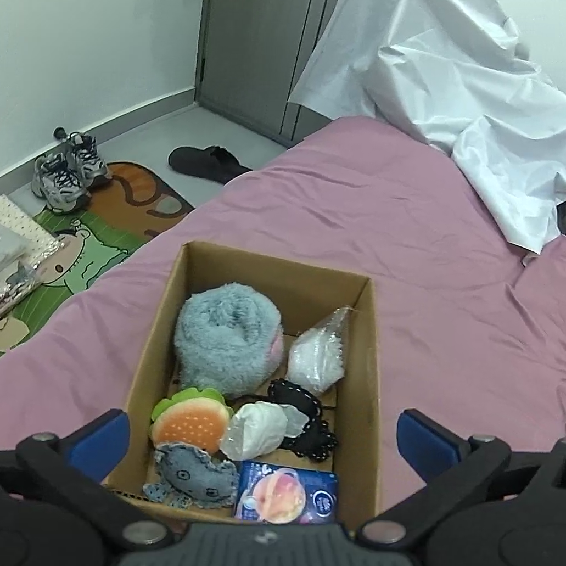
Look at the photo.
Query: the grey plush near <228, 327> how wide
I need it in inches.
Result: 2.9
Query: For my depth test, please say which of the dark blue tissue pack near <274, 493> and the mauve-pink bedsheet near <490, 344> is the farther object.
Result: mauve-pink bedsheet
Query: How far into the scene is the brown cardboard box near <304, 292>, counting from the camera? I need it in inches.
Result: 13.3
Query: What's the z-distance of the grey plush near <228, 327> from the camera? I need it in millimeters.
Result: 312
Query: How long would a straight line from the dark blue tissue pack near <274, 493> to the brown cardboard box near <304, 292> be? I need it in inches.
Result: 6.4
